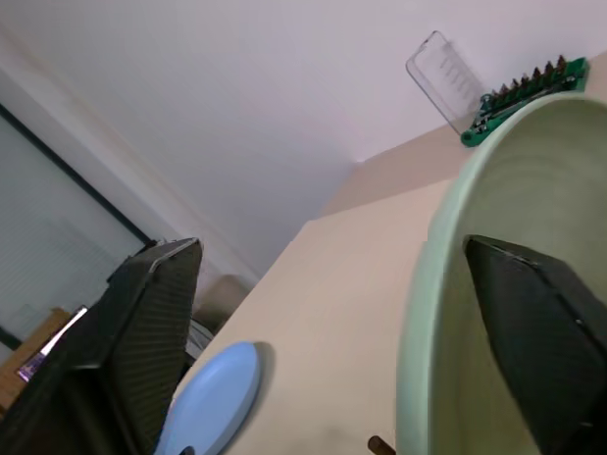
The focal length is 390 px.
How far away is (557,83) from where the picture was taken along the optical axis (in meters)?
0.511

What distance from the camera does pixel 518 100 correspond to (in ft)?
1.817

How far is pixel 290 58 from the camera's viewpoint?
80.1 centimetres

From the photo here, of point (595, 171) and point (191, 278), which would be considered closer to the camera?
point (191, 278)

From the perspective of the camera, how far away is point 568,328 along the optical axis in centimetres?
6.5

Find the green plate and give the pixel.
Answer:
(498, 186)

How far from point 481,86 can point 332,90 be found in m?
0.288

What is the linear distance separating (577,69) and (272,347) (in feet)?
1.831

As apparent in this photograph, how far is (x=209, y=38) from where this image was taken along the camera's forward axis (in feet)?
2.856

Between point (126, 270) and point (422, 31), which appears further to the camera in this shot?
point (422, 31)

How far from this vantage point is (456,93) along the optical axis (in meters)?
0.632

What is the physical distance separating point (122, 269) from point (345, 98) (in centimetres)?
78.8

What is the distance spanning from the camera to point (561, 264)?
0.074 meters

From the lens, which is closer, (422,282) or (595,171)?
(422,282)

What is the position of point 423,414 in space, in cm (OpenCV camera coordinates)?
(2.3, 3.5, 7.3)

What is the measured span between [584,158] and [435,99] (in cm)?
53.4

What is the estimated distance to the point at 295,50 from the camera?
782 mm

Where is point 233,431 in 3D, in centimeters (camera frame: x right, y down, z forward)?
(-8.2, 24.1, 45.3)
